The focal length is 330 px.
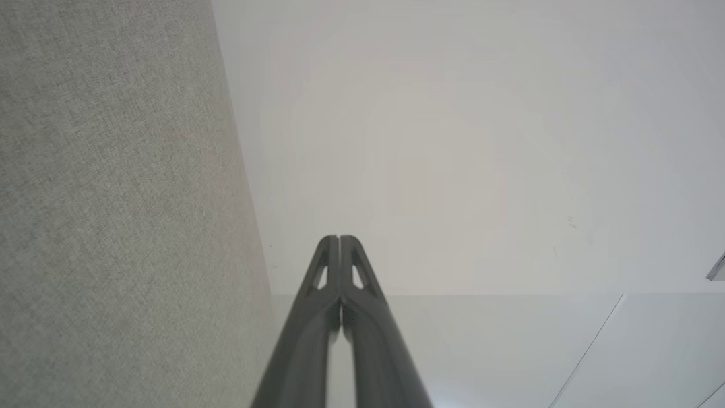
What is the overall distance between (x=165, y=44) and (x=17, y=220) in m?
0.17

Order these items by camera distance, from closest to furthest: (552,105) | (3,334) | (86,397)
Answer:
(3,334), (86,397), (552,105)

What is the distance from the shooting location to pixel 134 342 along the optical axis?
18.6 centimetres

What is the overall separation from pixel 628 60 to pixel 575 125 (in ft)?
0.35

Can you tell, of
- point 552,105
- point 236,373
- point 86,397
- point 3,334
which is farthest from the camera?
point 552,105

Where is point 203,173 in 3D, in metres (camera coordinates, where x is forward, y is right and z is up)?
(0.302, -0.149, 0.029)

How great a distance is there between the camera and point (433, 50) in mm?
456

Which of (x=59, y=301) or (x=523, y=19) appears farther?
(x=523, y=19)

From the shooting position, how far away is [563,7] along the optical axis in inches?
17.35

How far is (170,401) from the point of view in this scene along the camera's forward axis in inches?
8.65

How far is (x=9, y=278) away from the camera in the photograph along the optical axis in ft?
0.38

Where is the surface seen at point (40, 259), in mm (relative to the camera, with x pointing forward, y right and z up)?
(130, -140, -24)

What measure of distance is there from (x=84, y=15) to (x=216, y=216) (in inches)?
7.99

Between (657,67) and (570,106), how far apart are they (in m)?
0.13

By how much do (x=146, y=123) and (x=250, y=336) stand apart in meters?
0.32

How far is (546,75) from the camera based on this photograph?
473mm

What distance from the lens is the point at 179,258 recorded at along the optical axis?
0.805 ft

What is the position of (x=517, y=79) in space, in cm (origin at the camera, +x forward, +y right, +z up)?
(47.4, 21.6, 17.4)

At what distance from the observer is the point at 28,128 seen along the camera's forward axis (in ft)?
0.41

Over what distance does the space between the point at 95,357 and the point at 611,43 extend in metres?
0.64

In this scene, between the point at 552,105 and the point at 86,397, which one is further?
the point at 552,105

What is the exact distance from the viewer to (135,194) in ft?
0.64

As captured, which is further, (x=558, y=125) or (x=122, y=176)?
(x=558, y=125)
